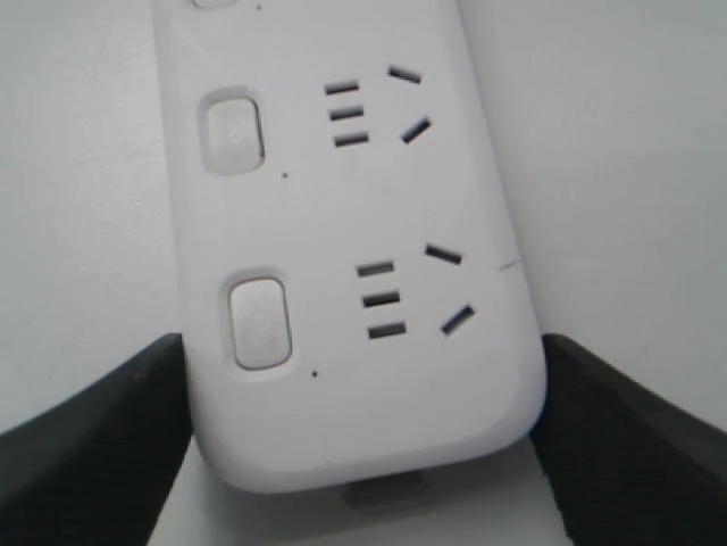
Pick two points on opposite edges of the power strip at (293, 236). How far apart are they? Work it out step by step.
Real size ≈ 7.6 cm
Endpoints: (176, 252), (507, 209)
Size in the image = sqrt((507 - 176)^2 + (252 - 209)^2) = 334 px
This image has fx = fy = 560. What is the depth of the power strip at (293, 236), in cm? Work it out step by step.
Depth = focal length * real size / size in the image = 560 * 7.6 / 334 = 12.7 cm
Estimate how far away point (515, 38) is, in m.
0.165
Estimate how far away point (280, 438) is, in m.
0.113
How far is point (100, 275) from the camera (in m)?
0.149
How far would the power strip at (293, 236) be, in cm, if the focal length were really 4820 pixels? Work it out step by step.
Depth = focal length * real size / size in the image = 4820 * 7.6 / 334 = 109.7 cm
